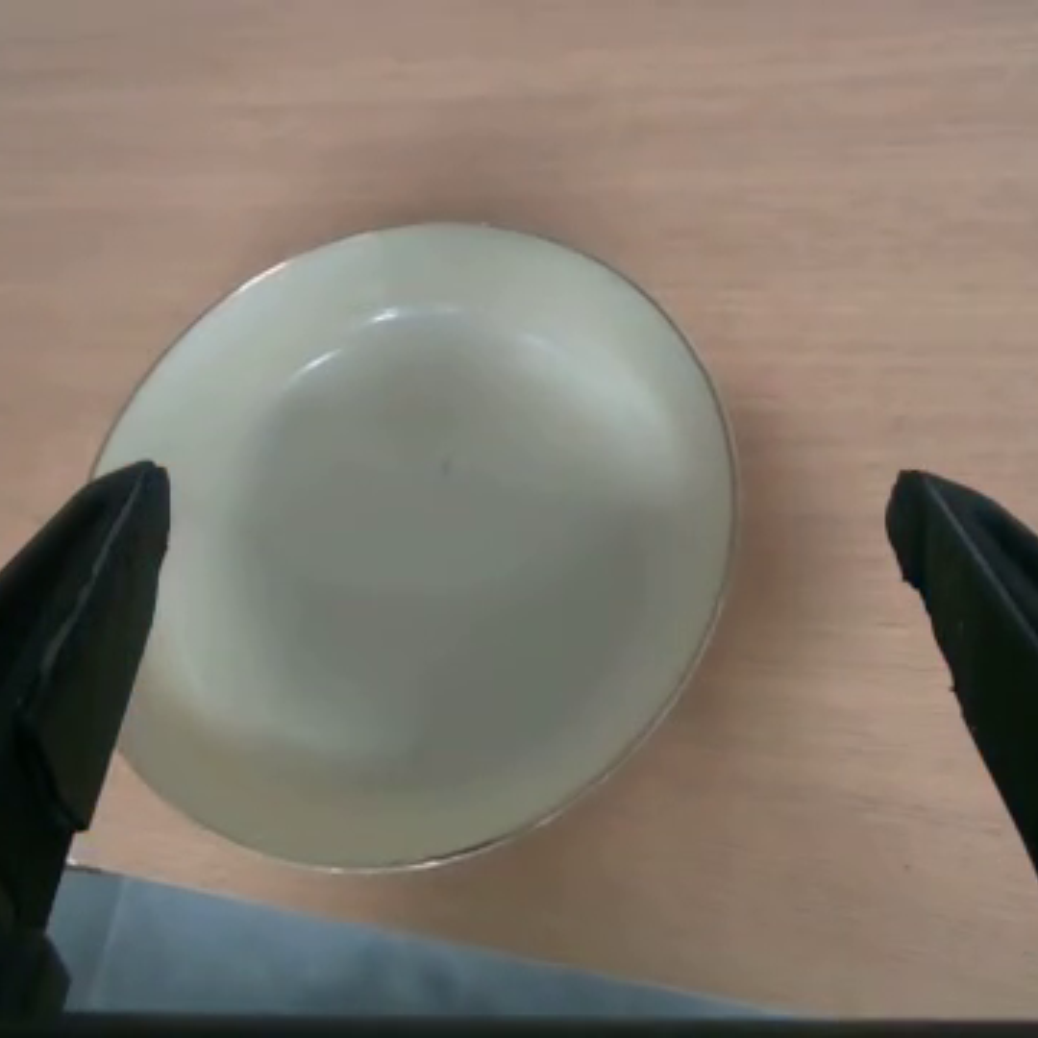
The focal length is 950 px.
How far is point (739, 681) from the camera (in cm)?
16.9
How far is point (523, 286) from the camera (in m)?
0.202
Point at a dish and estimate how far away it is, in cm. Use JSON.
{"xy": [425, 549], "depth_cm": 19.2}
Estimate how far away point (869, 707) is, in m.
0.162
